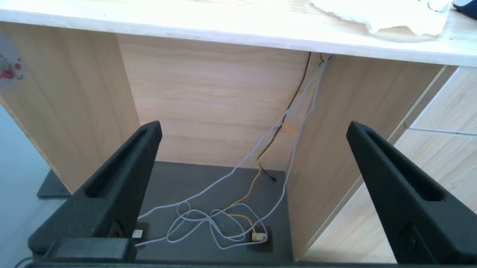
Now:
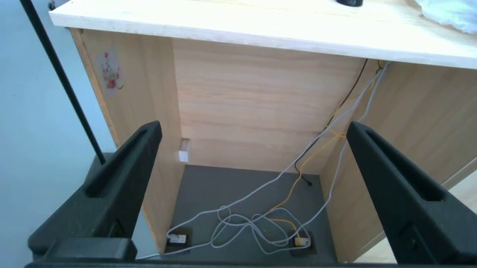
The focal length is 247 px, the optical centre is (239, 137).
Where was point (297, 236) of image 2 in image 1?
[253, 231]
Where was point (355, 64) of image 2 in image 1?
[300, 57]
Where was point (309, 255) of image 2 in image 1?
[266, 250]
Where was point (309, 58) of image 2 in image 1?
[253, 52]
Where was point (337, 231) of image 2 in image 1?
[293, 227]
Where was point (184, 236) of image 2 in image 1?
[141, 231]
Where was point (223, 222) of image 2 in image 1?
[181, 218]
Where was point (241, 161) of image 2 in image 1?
[204, 157]
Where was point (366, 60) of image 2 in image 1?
[309, 54]
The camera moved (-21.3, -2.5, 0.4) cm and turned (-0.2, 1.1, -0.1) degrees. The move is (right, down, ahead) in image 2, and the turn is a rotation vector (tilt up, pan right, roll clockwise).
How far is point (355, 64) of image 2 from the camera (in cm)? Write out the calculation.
Same point in image 1: (300, 57)
Lens distortion: small
Corrected for the turn = (300, 57) rotated by (0.2, -1.1, 0.1) degrees = (295, 57)
Shift in x = 295 - 355 = -60 px
Pixels from centre = 295 - 239 = 56 px
Depth = (focal length · move right - pixels from centre · move ahead) / shift = (247 · (-21.3) - 56 · 0.4) / (-60) = (-5261.1 - 22.4) / (-60) = -5283.5 / (-60) = 88.1 cm
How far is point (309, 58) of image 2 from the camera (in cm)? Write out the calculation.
Same point in image 1: (253, 52)
Lens distortion: small
Corrected for the turn = (253, 52) rotated by (0.2, -1.1, 0.1) degrees = (248, 51)
Shift in x = 248 - 309 = -61 px
Pixels from centre = 248 - 239 = 9 px
Depth = (focal length · move right - pixels from centre · move ahead) / shift = (247 · (-21.3) - 9 · 0.4) / (-61) = (-5261.1 - 3.6) / (-61) = -5264.7 / (-61) = 86.3 cm
